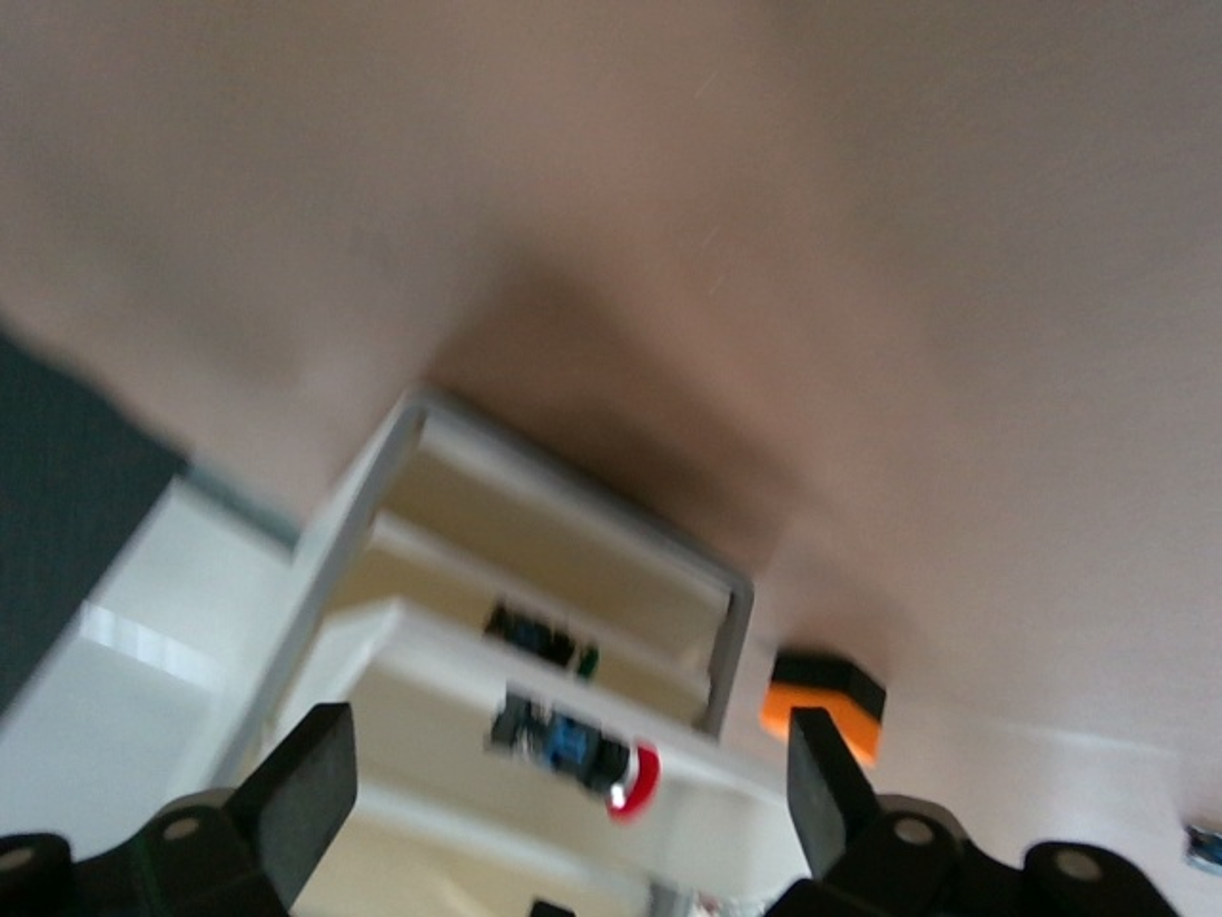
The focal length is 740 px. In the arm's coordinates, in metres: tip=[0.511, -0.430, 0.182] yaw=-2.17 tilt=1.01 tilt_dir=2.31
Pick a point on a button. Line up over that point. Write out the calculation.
Button: pixel (583, 751)
Going straight down, the gripper lands at: (768, 194)
Error right in the image ≈ -0.014 m
Error up in the image ≈ -0.182 m
Image right, in the arm's axes = (cos(yaw), sin(yaw)) = (cos(-2.17), sin(-2.17)) = (-0.564, -0.826)
Image up, in the arm's axes = (-sin(yaw), cos(yaw)) = (0.826, -0.564)
Move = error right · image right + error up · image up = -0.014 · (-0.564, -0.826) + (-0.182) · (0.826, -0.564) = (-0.142, 0.114) m
Target = tip + move = (0.511, -0.430) + (-0.142, 0.114) = (0.369, -0.316) m
Distance to move = √((-0.142)² + 0.114²) = 0.182 m
Lined up before moving (within 0.02 m)? 0.182 ≥ 0.02, so no
